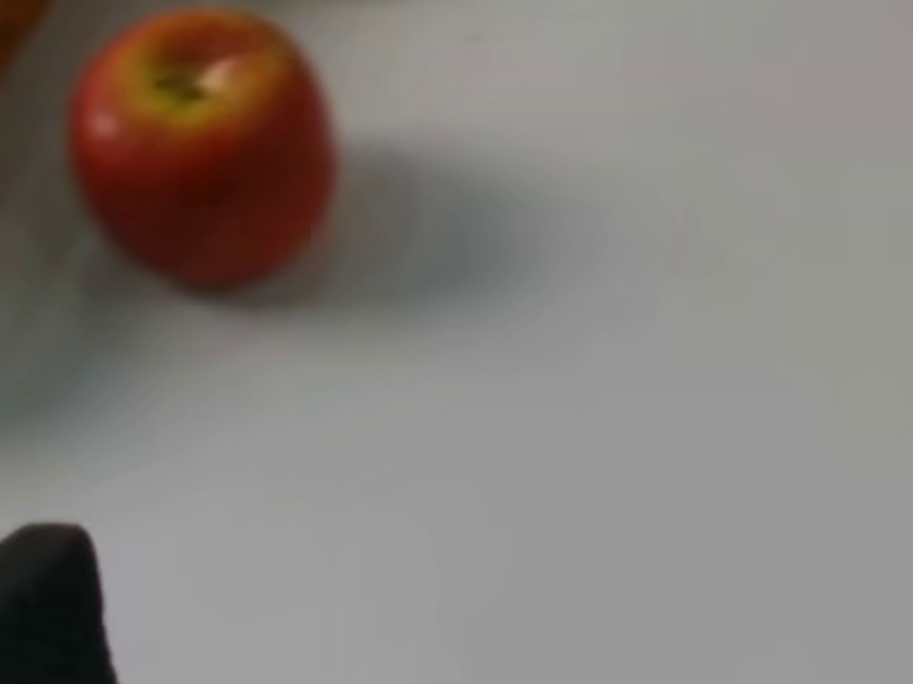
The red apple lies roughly 33 cm from the fingertips.
